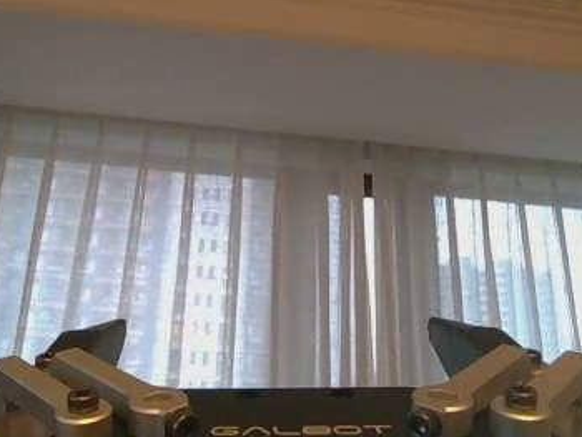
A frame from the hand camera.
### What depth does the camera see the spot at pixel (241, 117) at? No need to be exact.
236 centimeters.

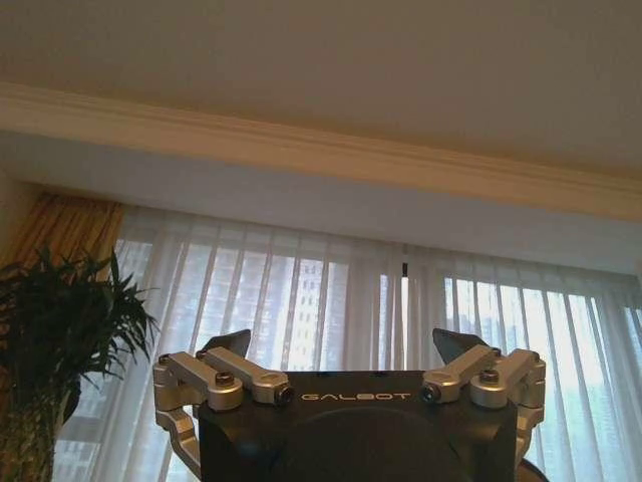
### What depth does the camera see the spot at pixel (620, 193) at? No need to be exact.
199 centimeters.

